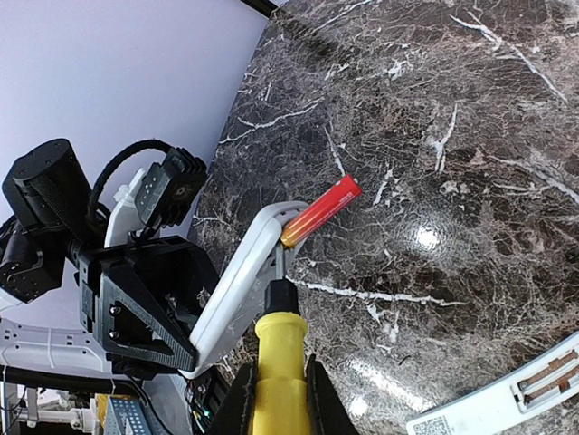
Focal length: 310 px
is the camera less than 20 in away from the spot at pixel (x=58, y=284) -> Yep
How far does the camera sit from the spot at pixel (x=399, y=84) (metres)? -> 0.303 m
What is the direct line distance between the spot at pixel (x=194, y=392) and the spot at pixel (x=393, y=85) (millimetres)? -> 537 mm
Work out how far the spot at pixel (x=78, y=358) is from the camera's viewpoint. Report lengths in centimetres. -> 35.8 cm
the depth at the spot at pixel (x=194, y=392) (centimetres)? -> 45.3 cm
